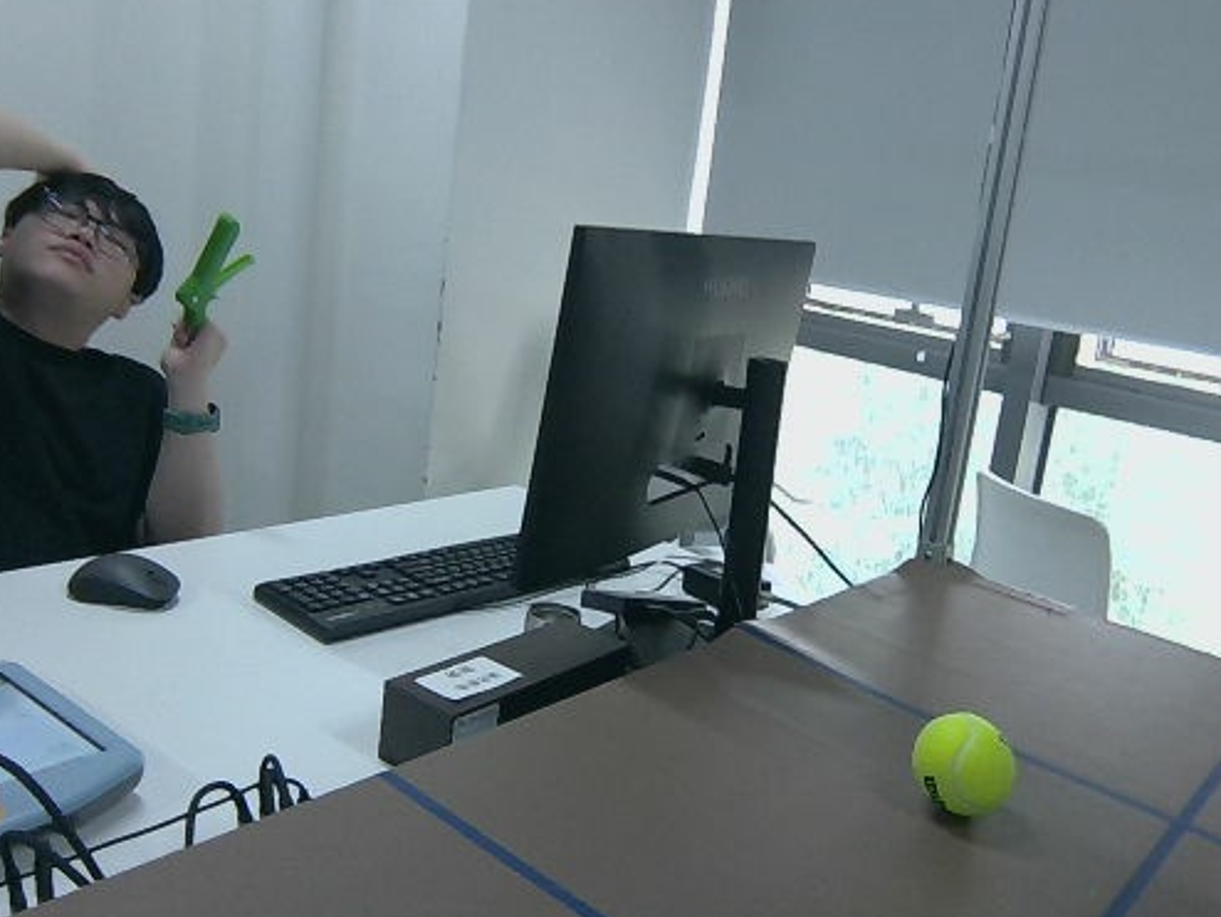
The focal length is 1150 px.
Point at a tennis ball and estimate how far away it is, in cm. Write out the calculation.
Position in the image: (967, 767)
Edges: (930, 797), (996, 730)
Apparent size = sqrt((996 - 930)^2 + (797 - 730)^2) = 94 px
Actual size ≈ 6.3 cm
Depth = focal length * actual size / apparent size = 1150 * 6.3 / 94 = 77.1 cm
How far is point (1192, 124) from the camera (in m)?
2.336
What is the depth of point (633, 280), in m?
1.007
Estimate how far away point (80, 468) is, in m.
1.418
